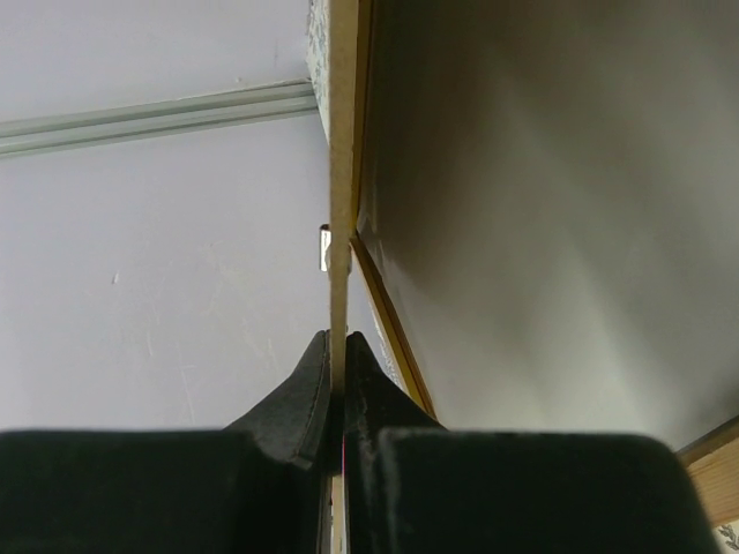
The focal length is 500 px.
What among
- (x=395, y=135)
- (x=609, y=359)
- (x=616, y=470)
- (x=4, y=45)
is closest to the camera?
(x=616, y=470)

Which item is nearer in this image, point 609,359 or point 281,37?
point 609,359

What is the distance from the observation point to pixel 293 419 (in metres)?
0.082

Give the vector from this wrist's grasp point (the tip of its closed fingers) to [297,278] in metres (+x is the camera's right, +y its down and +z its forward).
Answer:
(-0.079, -0.018, 0.453)

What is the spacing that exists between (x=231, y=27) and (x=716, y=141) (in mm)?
522

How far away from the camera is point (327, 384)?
99 mm

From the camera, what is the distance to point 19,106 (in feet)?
1.793

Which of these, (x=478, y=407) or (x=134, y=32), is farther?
(x=134, y=32)

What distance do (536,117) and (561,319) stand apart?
82mm

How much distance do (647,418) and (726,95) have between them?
10.5cm

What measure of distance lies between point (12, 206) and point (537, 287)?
0.608 m

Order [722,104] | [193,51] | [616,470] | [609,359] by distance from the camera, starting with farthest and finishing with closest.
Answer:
[193,51], [609,359], [722,104], [616,470]

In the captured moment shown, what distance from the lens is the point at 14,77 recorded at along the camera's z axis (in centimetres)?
50.6

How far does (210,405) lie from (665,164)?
506 millimetres

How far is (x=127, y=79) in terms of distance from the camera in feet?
1.824

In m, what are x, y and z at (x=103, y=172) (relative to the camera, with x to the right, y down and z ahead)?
(-0.328, -0.128, 0.595)

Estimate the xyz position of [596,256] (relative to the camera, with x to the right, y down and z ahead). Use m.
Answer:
(0.082, -0.007, 0.184)

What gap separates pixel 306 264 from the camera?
0.609 metres

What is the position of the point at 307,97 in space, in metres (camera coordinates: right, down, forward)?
(-0.082, -0.236, 0.655)

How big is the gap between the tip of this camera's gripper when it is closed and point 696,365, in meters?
0.106

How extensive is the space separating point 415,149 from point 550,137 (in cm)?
14.2

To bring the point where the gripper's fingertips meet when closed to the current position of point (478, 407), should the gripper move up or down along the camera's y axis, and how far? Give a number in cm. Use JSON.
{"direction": "down", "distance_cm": 6.1}

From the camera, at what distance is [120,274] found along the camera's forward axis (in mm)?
566

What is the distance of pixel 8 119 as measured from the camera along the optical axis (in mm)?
559

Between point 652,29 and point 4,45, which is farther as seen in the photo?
point 4,45

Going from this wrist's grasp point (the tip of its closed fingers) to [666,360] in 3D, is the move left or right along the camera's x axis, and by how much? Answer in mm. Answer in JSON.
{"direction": "right", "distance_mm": 103}

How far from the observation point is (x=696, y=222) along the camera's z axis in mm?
143
